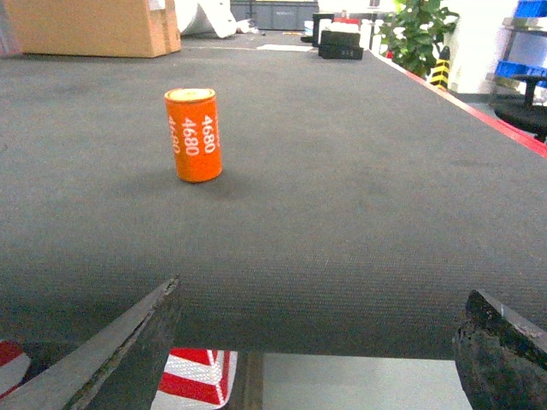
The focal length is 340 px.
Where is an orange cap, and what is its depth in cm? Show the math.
Position in the image: (194, 133)
Endpoints: (189, 89), (202, 181)
Apparent span = sqrt((202 - 189)**2 + (181 - 89)**2) = 93 px
Physical span ~ 8.7 cm
Depth = focal length * physical span / apparent span = 340 * 8.7 / 93 = 31.8 cm
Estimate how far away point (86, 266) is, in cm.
24.6
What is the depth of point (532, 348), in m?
0.072
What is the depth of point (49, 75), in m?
0.817
